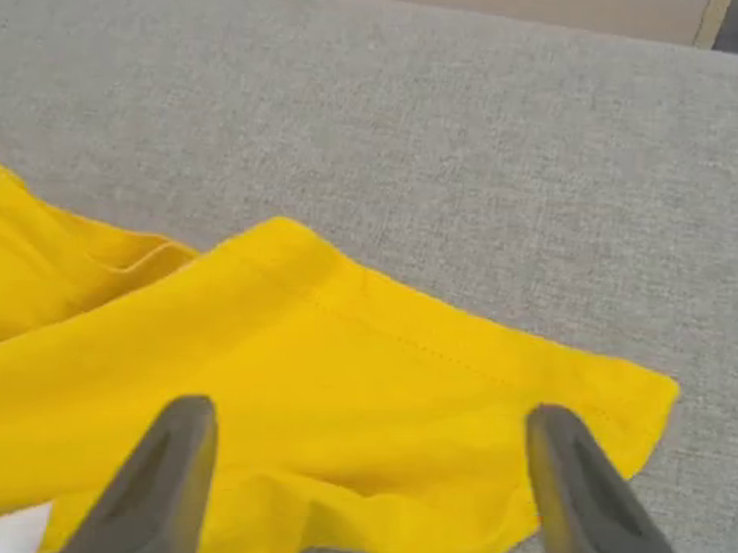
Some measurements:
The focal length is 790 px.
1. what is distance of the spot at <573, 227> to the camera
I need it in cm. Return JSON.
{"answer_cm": 25.0}
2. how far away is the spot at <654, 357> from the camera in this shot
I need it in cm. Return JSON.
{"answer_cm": 22.1}
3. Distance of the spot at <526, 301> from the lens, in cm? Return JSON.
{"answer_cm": 23.2}
